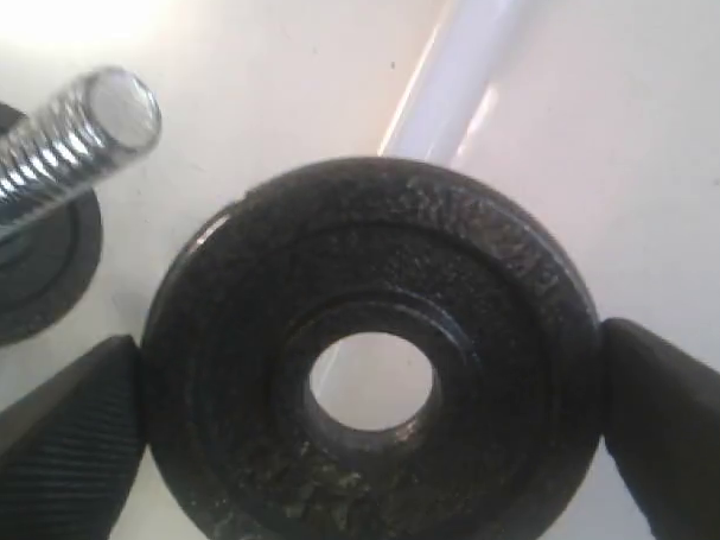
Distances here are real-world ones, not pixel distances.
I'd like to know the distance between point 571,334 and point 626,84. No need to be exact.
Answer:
101 millimeters
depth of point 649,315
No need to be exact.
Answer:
156 millimeters
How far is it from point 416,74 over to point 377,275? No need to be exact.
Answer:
119 millimeters
